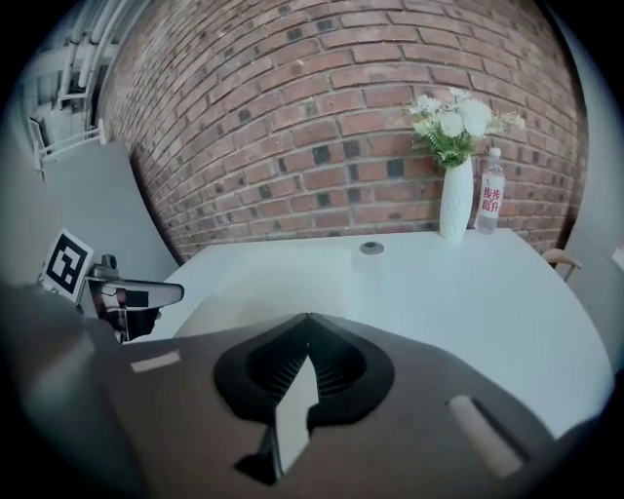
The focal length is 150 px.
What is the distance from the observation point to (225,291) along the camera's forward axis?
34.3 cm

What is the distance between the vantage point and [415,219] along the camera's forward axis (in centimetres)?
36.2

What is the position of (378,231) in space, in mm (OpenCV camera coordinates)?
(196, -41, 411)

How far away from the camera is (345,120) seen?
0.278 m

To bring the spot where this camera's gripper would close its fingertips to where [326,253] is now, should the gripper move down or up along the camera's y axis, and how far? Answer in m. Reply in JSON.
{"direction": "up", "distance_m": 0.031}

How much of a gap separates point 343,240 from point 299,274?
163 mm

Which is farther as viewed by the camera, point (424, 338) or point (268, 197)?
point (268, 197)

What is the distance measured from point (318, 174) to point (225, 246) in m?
0.488

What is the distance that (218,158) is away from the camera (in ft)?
1.298

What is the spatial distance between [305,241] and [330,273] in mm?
173

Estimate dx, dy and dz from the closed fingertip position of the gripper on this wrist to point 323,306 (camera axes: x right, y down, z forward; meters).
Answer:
(0.026, 0.054, 0.141)

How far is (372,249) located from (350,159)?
230 mm

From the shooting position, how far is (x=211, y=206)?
20.16 inches

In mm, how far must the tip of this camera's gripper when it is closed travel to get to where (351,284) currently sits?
188

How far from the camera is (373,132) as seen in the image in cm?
27.8

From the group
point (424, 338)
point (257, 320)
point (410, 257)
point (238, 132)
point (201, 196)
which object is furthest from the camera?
point (201, 196)

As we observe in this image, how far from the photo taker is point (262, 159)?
37.4 centimetres

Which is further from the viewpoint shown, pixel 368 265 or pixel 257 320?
pixel 368 265

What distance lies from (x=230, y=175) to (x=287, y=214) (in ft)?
0.765

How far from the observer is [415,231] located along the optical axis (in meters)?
0.378

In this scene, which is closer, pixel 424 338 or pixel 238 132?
pixel 424 338

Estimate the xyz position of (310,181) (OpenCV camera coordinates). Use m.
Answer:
(-0.005, -0.173, 0.382)

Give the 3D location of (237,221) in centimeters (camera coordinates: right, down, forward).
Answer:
(-28.3, -9.0, 52.1)

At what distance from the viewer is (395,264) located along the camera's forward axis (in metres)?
0.285

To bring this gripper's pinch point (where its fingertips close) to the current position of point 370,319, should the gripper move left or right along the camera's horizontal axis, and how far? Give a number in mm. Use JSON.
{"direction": "right", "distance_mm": 97}

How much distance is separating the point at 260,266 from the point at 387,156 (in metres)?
0.439

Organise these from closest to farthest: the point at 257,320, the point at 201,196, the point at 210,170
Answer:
the point at 257,320
the point at 210,170
the point at 201,196
